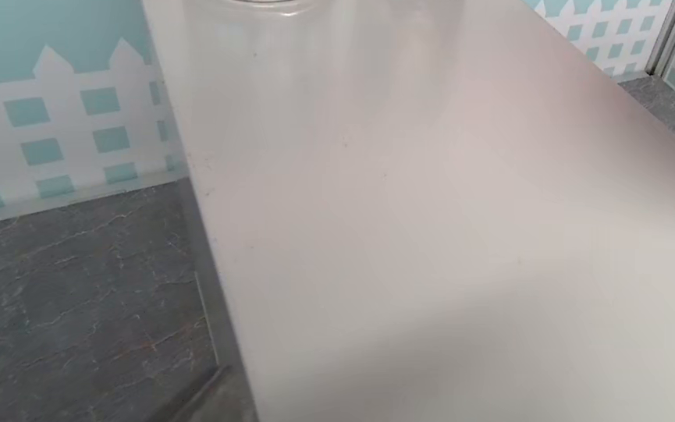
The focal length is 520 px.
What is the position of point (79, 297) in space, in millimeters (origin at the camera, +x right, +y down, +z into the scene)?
(-224, 66, 606)

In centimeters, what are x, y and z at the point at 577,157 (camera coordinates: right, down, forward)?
(10.6, -2.0, 21.6)

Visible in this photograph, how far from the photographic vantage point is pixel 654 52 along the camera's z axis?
873 millimetres

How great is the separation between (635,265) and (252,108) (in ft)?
0.539

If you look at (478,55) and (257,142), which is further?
(478,55)

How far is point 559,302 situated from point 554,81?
12.8 centimetres

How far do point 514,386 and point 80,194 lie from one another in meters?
0.649

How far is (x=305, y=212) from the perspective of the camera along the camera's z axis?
19.9 cm

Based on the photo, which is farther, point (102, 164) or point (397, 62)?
point (102, 164)

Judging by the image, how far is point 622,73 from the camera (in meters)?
0.893

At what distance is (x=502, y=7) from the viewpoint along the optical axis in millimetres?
302

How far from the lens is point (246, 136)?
0.224 meters

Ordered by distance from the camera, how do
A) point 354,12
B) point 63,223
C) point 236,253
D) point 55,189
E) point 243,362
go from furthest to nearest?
point 55,189, point 63,223, point 354,12, point 236,253, point 243,362

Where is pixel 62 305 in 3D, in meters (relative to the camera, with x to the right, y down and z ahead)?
(-0.235, 0.070, 0.601)

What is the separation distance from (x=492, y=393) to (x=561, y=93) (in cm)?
15.3

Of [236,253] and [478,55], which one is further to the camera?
[478,55]

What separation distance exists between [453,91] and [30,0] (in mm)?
470

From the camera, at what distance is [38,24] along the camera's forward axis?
0.576m

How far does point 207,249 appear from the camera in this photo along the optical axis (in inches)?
7.78

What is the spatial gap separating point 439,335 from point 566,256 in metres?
0.056

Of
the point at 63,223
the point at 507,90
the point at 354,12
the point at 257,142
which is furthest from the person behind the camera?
the point at 63,223

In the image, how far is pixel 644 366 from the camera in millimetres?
157

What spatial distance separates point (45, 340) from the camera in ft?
1.907
